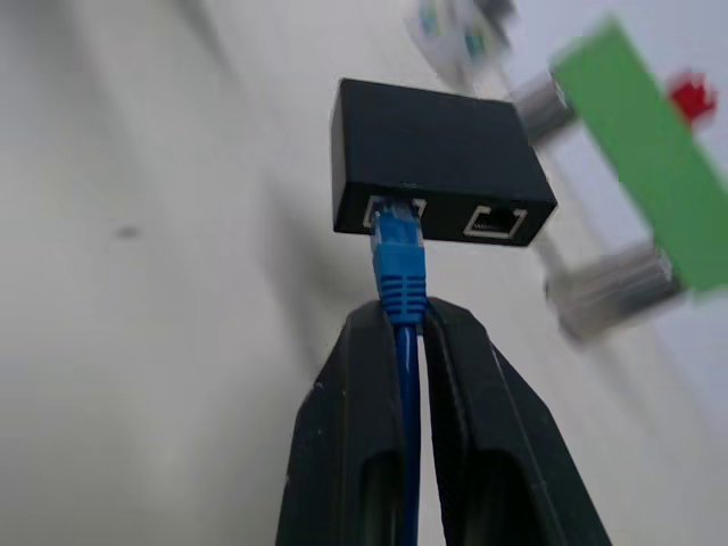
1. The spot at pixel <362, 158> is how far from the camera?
Its depth is about 114 millimeters.
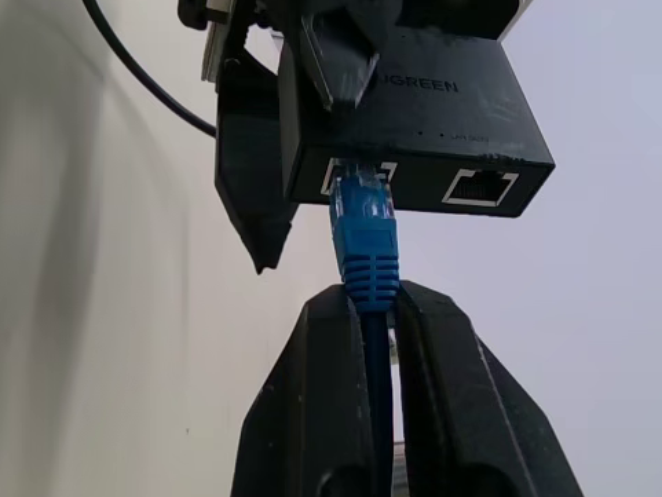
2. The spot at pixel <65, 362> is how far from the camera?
Its depth is about 169 millimeters.
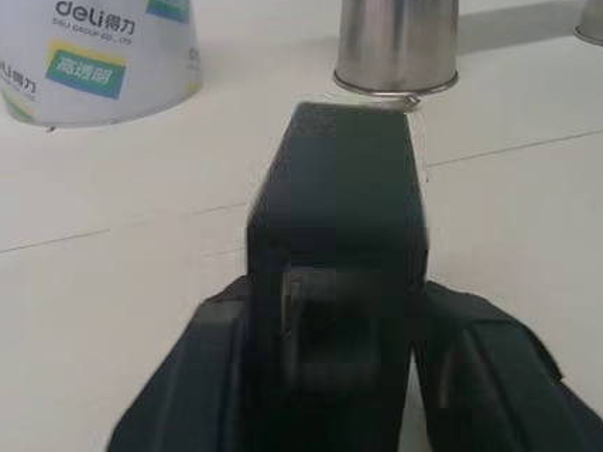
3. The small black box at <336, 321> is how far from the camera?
Its depth is about 75 millimeters.
